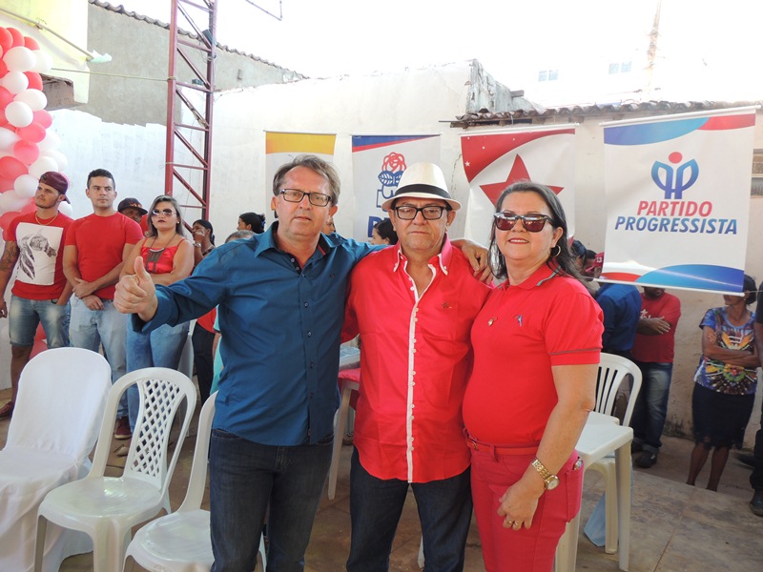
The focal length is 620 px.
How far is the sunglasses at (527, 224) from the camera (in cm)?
177.0
